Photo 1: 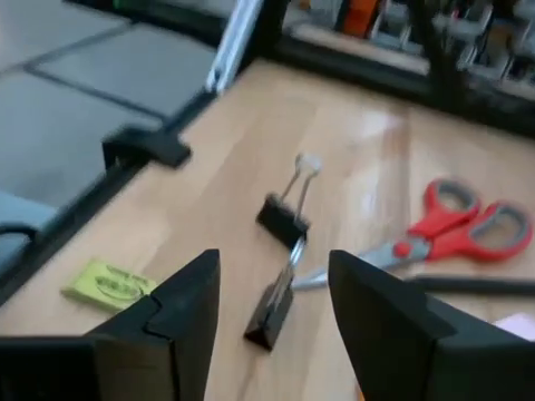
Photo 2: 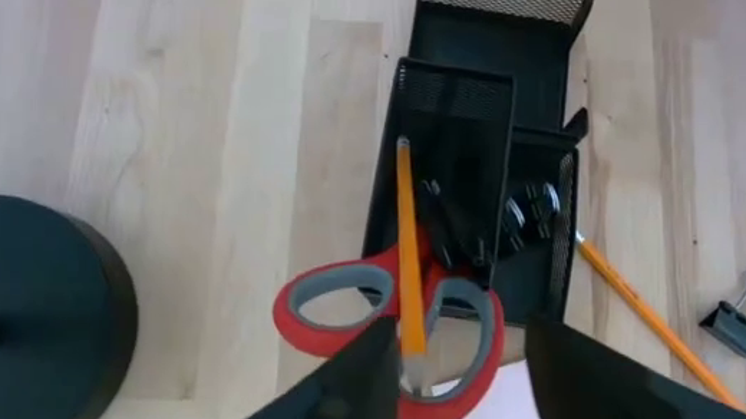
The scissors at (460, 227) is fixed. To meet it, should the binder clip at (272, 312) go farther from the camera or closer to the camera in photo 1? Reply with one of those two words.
farther

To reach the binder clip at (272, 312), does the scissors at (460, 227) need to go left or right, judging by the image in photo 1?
left

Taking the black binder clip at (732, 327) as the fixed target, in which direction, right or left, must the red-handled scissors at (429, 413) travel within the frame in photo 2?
right

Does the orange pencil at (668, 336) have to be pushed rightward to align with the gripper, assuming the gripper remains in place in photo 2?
no

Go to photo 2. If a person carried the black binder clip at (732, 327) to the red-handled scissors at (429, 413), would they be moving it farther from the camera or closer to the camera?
closer

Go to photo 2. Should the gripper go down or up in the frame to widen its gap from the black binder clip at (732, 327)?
up

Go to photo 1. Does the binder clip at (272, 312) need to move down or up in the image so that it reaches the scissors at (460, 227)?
up

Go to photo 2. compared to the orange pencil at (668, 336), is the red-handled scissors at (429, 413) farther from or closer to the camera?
closer

